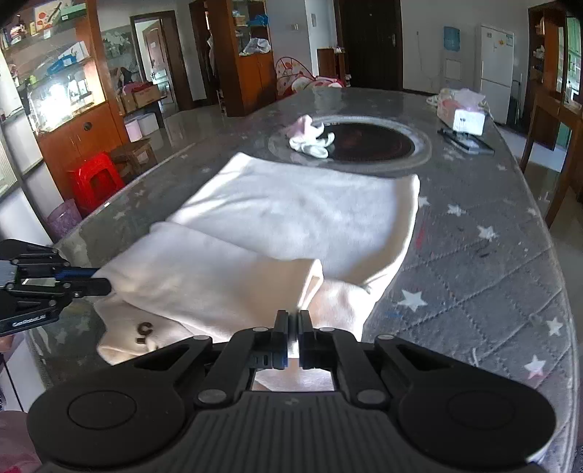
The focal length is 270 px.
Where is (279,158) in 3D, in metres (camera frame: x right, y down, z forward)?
(-0.020, -0.157, 0.438)

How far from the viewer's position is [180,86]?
3.93 meters

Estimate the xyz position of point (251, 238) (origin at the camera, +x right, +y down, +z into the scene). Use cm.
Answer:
(-4.1, -1.3, 28.0)

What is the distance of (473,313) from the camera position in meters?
0.19

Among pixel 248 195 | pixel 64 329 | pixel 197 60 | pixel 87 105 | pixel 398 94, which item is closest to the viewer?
pixel 64 329

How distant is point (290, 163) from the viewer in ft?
1.37

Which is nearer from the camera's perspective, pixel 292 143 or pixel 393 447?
pixel 393 447

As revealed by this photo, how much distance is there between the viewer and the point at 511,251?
9.05 inches

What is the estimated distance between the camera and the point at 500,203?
29.4cm

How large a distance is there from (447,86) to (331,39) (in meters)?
1.93

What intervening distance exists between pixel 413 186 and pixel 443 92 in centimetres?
71.6

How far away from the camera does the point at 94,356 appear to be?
0.626ft

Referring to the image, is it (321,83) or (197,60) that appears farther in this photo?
(197,60)

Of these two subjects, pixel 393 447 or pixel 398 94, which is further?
pixel 398 94

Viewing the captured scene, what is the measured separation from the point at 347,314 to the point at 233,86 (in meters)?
3.58

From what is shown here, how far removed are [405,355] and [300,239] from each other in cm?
20.1

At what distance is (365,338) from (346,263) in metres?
0.07

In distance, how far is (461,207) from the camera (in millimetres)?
293

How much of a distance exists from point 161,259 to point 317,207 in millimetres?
178

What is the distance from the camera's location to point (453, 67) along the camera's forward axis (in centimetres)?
273.4

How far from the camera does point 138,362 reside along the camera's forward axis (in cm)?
6.5

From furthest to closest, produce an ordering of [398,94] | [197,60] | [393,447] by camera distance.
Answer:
[197,60] → [398,94] → [393,447]

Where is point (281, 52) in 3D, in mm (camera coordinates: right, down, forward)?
(-143, -2801, 3069)
